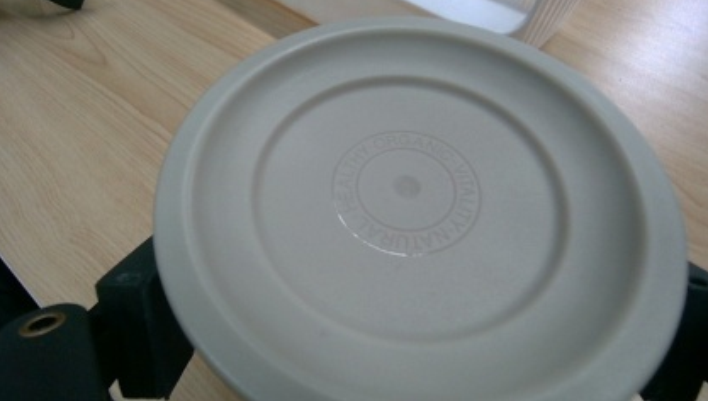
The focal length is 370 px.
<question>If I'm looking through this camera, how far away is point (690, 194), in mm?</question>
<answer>182</answer>
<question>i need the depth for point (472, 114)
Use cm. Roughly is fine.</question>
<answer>9</answer>
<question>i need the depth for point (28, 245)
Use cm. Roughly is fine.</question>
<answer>16</answer>
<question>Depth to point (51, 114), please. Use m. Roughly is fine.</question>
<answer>0.20</answer>
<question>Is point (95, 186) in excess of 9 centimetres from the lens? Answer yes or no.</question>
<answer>yes</answer>
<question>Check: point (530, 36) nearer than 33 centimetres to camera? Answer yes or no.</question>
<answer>yes</answer>
